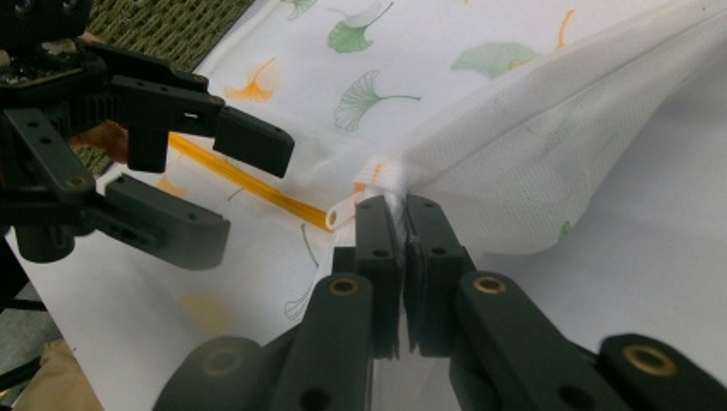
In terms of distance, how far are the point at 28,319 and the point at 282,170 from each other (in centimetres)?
210.3

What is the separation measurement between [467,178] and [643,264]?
8.2cm

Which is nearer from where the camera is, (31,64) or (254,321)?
(31,64)

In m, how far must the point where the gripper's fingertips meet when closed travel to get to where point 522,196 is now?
0.057

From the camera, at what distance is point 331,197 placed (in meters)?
0.226

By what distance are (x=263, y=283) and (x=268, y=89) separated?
0.549 feet

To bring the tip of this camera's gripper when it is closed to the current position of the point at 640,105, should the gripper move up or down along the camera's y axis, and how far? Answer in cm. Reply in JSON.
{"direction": "up", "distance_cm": 4.6}

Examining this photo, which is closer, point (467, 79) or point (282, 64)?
point (467, 79)

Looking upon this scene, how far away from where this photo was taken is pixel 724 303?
132 millimetres

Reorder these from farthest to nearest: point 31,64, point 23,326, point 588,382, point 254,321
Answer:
point 23,326 > point 254,321 > point 31,64 > point 588,382

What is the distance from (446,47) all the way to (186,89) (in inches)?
6.50

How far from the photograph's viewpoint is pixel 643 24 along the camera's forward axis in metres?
0.131

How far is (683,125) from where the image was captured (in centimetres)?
16.6

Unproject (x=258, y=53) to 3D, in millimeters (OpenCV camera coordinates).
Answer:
(-95, -140, 339)

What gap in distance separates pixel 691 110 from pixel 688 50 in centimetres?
4.5

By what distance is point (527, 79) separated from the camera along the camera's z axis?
0.127m

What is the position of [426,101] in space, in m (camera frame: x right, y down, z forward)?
(0.040, -0.066, 0.233)

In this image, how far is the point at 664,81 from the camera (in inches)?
5.42

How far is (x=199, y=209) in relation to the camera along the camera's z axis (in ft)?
0.451

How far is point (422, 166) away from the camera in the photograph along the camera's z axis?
0.421ft

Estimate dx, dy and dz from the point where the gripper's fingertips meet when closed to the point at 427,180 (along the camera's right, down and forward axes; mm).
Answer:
(14, -17, 19)

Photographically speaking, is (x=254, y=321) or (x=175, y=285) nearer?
(x=254, y=321)

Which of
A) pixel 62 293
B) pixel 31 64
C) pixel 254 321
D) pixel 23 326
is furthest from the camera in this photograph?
pixel 23 326

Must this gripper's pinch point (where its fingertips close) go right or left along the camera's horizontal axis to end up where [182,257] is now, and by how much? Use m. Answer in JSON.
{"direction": "left", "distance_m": 0.074}

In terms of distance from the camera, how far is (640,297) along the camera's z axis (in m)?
0.143

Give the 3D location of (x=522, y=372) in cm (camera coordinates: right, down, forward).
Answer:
(2.2, 2.2, 5.0)
